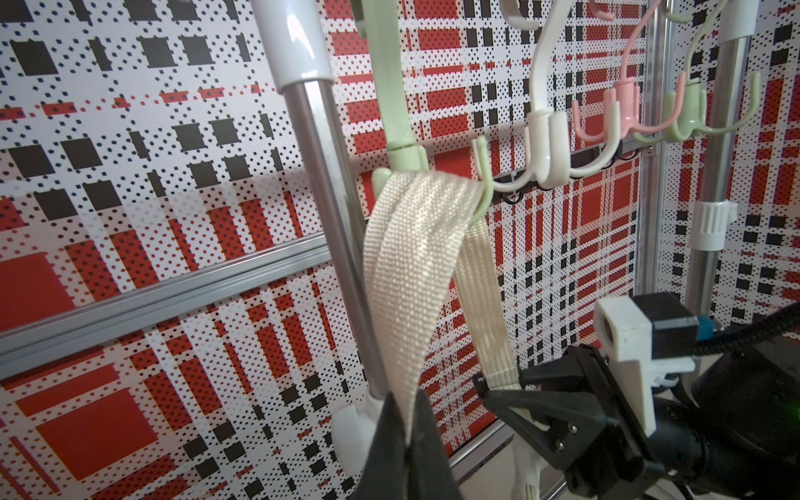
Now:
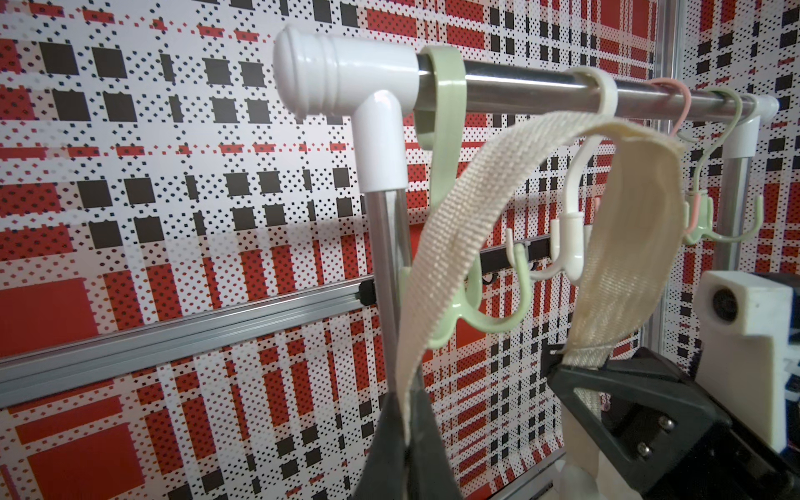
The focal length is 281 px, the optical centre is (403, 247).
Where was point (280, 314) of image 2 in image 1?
[261, 269]
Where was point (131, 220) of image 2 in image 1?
[81, 187]
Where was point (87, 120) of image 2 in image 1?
[1, 76]
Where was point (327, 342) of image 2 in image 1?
[315, 294]
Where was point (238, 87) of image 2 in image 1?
[168, 23]
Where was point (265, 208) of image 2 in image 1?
[225, 161]
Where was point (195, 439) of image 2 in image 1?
[199, 397]
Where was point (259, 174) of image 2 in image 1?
[211, 123]
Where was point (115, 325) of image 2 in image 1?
[91, 297]
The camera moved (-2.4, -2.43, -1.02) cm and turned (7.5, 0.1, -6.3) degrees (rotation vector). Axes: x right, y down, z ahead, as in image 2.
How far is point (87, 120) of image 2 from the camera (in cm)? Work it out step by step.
Match in image 1: (1, 76)
Lens distortion: small, but non-square pixels can throw off triangulation
Depth by eye ≈ 23.8 cm
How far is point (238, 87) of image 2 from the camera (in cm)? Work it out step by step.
Match in image 1: (168, 23)
Lens distortion: small, but non-square pixels can throw off triangulation
Depth by eye ≈ 28.4 cm
